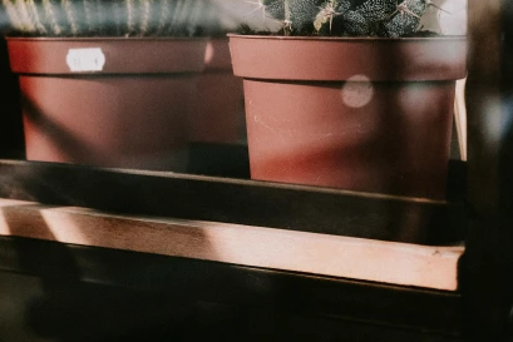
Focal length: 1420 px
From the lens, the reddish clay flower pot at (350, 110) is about 534mm away.
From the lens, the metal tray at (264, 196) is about 548mm away.
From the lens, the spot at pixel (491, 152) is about 498mm away.
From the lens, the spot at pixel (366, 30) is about 537mm away.
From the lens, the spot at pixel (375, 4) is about 536mm away.
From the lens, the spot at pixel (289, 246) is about 535mm away.
